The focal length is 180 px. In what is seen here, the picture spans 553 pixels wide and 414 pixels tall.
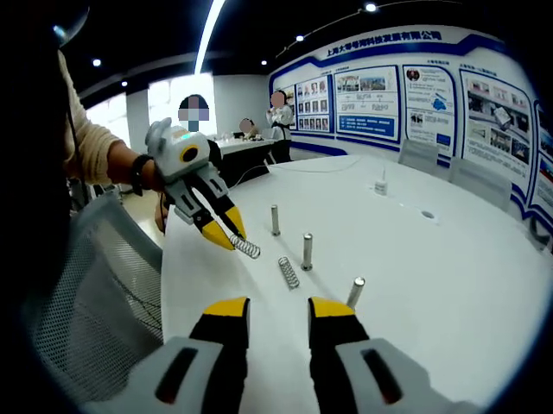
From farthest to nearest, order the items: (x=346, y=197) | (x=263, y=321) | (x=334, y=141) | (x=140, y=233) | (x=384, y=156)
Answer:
(x=334, y=141) → (x=384, y=156) → (x=346, y=197) → (x=140, y=233) → (x=263, y=321)

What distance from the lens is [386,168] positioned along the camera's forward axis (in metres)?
0.782

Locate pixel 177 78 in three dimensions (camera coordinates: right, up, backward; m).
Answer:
(-2.485, 3.308, -2.990)

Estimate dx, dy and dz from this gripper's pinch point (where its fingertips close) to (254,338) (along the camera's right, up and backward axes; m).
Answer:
(-0.031, -0.074, -0.036)

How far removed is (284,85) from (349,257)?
174.20 inches

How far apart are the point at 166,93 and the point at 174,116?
0.679 metres

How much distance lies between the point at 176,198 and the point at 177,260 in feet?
0.416

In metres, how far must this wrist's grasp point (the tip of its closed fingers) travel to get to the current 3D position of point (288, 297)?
0.098

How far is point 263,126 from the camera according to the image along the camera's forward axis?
4508 millimetres

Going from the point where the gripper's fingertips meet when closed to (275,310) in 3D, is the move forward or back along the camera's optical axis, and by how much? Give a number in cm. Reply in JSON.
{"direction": "forward", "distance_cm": 7.1}

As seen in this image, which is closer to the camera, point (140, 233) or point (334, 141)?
point (140, 233)

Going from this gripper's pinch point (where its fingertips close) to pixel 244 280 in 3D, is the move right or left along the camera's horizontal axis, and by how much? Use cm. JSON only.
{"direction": "left", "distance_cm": 5.2}

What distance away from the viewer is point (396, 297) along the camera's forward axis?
187 millimetres

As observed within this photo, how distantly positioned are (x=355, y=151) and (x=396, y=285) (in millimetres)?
2699

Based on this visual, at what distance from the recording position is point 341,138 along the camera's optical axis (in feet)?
8.669

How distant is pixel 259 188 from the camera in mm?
573

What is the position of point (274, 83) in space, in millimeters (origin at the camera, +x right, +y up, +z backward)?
(-131, 3367, -3833)

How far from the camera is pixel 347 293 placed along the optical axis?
0.683 feet

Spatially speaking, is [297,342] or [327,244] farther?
[327,244]

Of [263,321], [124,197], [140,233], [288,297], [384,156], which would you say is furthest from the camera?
[124,197]

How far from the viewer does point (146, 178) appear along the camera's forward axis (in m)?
0.235

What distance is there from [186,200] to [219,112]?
4.684m

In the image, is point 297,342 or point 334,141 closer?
point 297,342

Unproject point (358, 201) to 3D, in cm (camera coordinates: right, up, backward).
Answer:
(20.9, 3.2, -45.2)

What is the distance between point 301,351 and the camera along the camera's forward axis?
0.145 metres

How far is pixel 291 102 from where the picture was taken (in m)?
3.468

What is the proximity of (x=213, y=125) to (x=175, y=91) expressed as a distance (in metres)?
1.412
